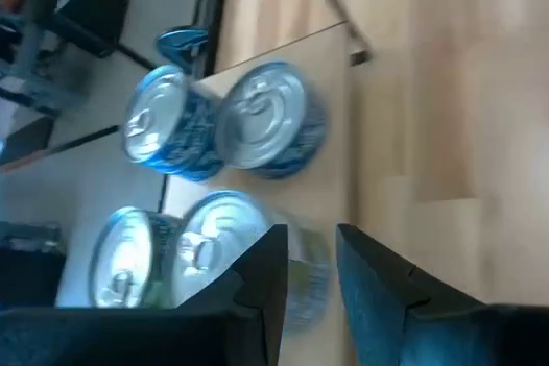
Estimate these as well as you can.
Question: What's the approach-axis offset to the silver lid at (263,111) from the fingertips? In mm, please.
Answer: 151

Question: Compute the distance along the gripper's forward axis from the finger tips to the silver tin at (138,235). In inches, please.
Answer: 4.3

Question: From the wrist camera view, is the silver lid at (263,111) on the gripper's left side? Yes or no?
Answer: yes

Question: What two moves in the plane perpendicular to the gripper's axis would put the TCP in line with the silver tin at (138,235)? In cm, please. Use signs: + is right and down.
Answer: -11.2, 5.9

